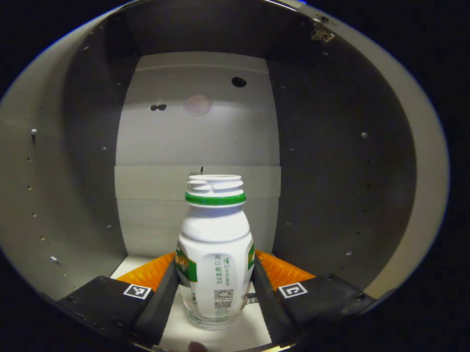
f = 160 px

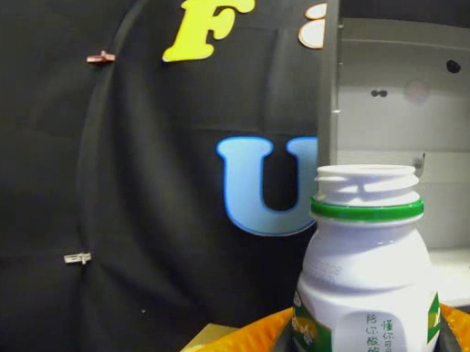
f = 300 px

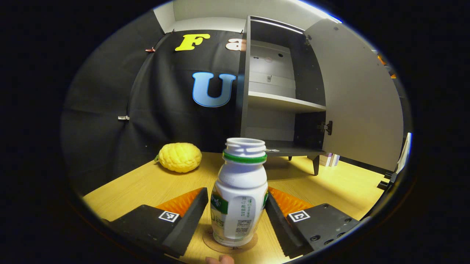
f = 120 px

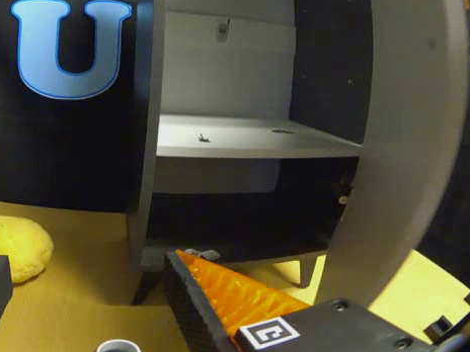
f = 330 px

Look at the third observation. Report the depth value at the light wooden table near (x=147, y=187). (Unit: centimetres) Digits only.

24.5

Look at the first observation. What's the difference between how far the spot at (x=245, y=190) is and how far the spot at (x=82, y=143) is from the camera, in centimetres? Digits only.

17.0

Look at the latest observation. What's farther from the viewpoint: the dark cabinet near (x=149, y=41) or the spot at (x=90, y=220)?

spot at (x=90, y=220)

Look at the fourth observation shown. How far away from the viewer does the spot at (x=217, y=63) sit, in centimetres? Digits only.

65.6

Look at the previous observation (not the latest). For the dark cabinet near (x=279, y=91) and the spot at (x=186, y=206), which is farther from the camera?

dark cabinet near (x=279, y=91)

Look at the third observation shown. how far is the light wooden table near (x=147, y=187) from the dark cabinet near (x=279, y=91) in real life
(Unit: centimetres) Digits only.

80.2

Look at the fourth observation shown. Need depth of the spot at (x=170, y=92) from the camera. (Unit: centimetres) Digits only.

64.3

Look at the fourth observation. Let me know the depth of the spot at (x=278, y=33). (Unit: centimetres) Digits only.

68.4

